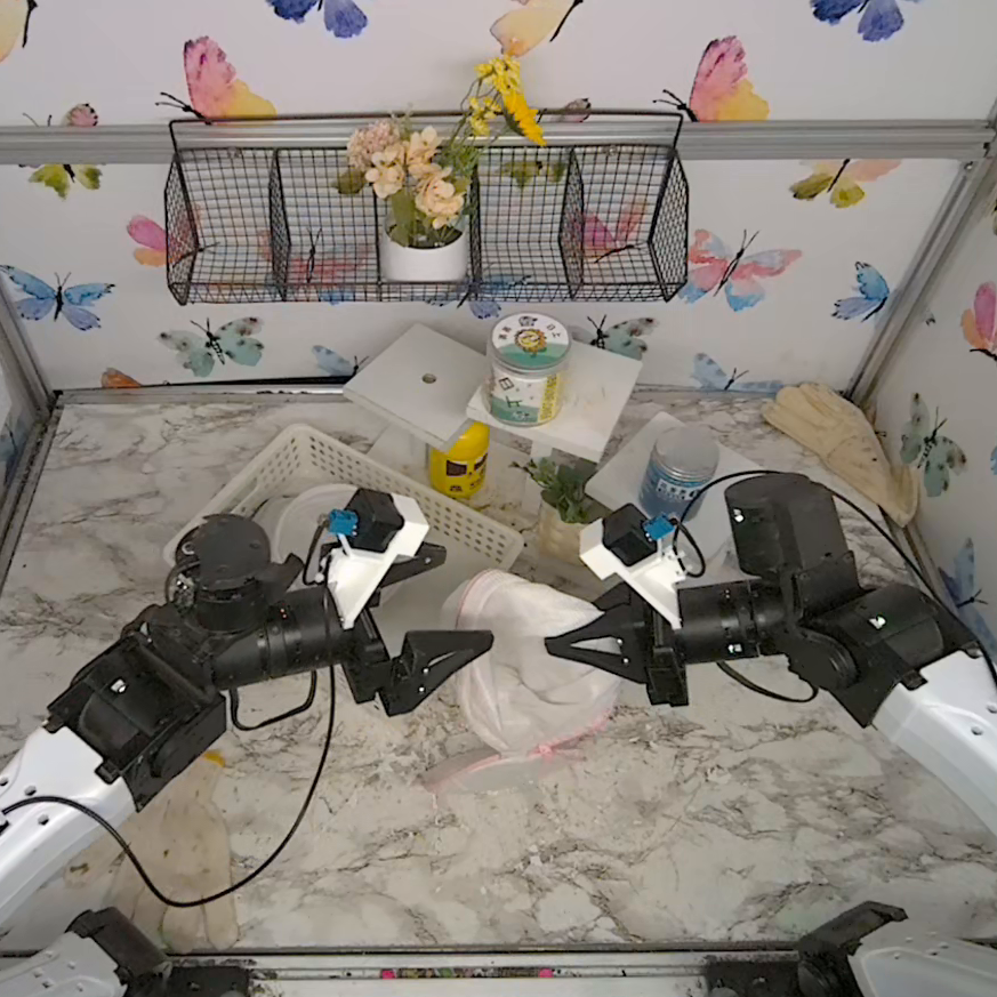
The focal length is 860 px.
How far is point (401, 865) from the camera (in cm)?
83.7
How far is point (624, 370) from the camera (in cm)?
95.1
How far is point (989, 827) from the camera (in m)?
0.482
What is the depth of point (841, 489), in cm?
113.4
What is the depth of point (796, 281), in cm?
112.7
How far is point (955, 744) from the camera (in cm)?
48.2
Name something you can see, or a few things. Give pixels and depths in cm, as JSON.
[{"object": "small green potted plant", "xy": [563, 483], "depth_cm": 100.9}, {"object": "white tiered shelf", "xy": [428, 385], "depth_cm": 103.3}]
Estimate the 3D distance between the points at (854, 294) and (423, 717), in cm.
79.5
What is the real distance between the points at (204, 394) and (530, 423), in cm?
58.5
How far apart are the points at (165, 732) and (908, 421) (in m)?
1.078
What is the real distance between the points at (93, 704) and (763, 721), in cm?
71.9
